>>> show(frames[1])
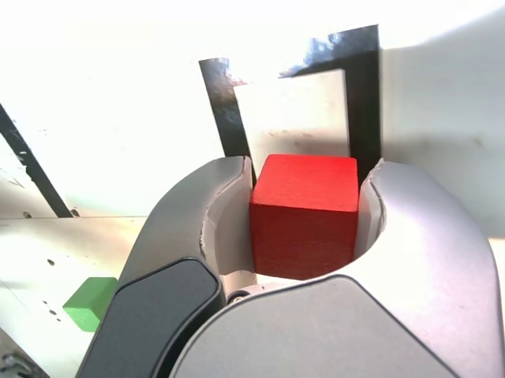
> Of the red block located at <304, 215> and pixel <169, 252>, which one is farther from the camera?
the red block located at <304, 215>
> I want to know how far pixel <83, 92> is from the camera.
roughly 21 centimeters
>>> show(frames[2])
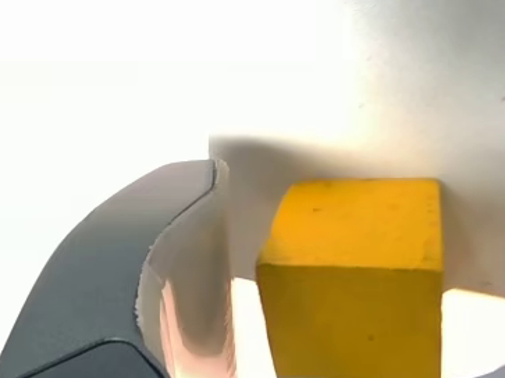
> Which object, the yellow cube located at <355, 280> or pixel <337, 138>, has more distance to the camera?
pixel <337, 138>
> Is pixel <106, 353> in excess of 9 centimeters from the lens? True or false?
false
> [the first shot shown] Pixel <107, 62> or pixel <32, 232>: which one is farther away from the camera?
pixel <32, 232>
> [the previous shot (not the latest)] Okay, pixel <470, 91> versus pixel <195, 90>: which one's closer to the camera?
pixel <470, 91>
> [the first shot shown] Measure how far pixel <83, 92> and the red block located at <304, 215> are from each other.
roughly 18 centimeters
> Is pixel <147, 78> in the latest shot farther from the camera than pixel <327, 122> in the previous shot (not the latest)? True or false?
false
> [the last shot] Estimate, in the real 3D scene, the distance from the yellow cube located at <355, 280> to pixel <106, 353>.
roughly 6 centimeters
